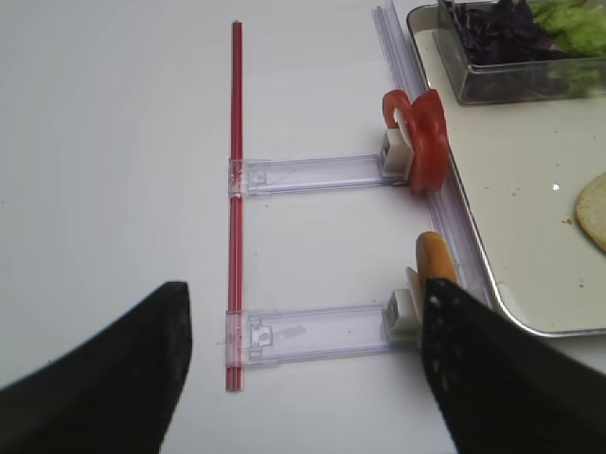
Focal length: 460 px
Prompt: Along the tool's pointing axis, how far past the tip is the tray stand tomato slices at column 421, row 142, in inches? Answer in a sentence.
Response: The along-axis distance from the fingertips to the tray stand tomato slices at column 421, row 142 works out to 9.6 in.

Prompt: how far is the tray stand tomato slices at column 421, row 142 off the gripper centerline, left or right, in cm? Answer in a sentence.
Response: Compared with the fingertips, the tray stand tomato slices at column 421, row 142 sits off to the side by 9.1 cm right.

